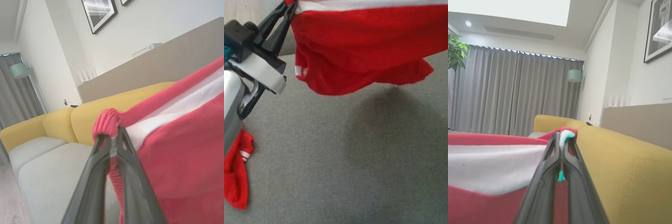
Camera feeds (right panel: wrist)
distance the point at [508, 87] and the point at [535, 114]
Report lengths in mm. 873 mm.
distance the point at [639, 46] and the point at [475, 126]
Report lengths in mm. 3546 mm.
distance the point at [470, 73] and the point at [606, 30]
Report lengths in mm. 3036 mm.
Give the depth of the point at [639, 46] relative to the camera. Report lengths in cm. 168.2 cm.
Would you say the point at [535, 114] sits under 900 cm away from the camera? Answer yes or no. Yes.
